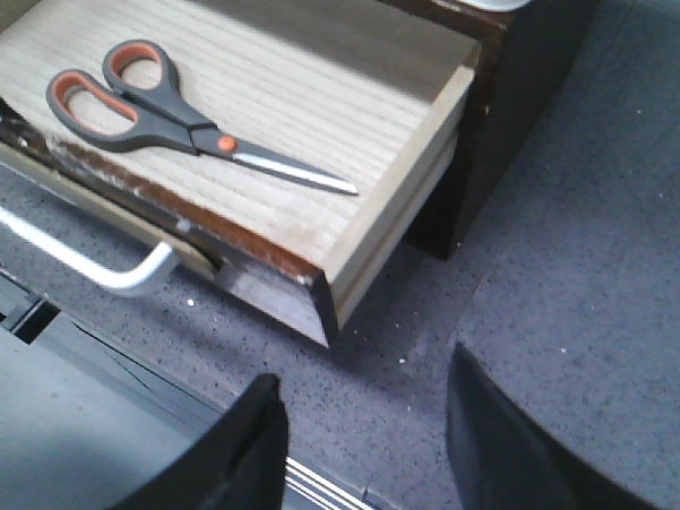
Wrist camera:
Project the fingertip-to-scissors vector onto the approach axis: how long is it? (Unit: cm) Spell it out. twenty-three centimetres
What is the forward (approach-axis) distance from the jaw tips to the white handle seen at (137,282)? (Unit: cm) Spell it out. fourteen centimetres
Starting from the current fingertip position, how should the arm move in the gripper frame to reach the drawer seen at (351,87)? (Unit: cm) Spell it out. left by one centimetre; up by five centimetres; forward by twenty-seven centimetres
